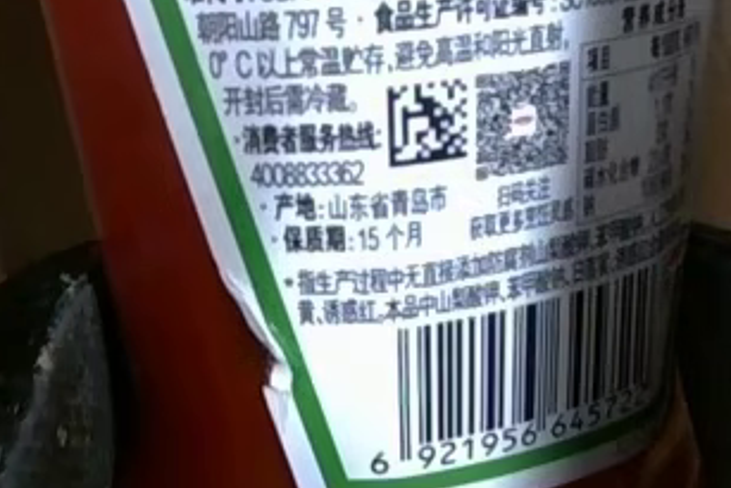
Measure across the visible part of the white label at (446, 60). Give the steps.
Physical size ≈ 4.3 cm
Opposite edges: (135, 24), (693, 89)
Size in the image = sqrt((693 - 135)^2 + (89 - 24)^2) = 562 px
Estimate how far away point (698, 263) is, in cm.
8.4
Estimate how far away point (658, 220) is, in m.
0.074
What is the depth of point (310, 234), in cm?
6.6
